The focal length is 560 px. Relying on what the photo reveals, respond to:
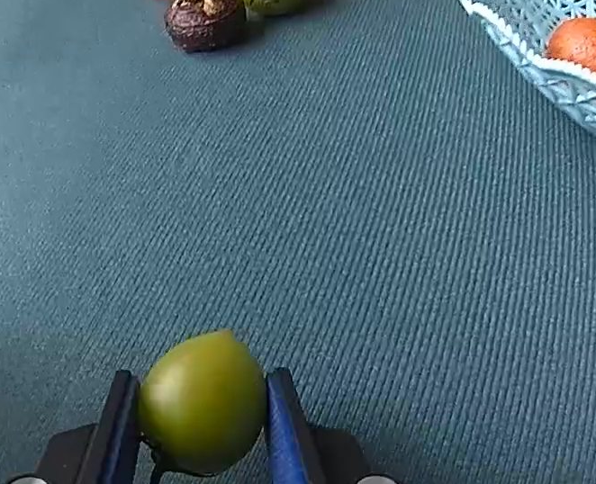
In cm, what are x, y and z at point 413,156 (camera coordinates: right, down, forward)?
(4.2, -3.0, 19.4)

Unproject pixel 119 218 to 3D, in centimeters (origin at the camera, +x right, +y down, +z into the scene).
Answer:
(-6.4, -0.9, 19.3)

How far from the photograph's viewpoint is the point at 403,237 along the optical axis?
0.174 meters

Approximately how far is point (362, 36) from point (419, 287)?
0.135 m

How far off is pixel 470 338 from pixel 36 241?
0.507ft

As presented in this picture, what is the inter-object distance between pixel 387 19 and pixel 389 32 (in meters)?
0.012

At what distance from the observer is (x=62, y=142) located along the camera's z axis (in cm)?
22.2

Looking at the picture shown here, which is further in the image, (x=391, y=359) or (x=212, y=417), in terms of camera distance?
(x=391, y=359)

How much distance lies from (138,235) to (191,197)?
0.077 feet

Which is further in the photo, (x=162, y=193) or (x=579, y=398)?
(x=162, y=193)

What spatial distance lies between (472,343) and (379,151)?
3.14 inches

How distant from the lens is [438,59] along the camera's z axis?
22.7 cm

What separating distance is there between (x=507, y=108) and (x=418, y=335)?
106 millimetres

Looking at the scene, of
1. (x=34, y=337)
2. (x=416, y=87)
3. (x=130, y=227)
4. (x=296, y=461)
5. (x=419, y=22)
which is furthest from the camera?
(x=419, y=22)

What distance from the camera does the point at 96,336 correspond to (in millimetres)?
164

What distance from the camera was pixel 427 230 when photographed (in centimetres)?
17.5

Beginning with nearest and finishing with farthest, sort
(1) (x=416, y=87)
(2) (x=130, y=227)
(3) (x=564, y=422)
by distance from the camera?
(3) (x=564, y=422), (2) (x=130, y=227), (1) (x=416, y=87)

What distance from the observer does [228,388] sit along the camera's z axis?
0.353ft

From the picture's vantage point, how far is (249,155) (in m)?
0.204

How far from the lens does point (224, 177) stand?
7.81 inches

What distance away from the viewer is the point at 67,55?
0.268m

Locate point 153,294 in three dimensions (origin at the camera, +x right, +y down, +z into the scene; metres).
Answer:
(-0.046, 0.017, 0.172)
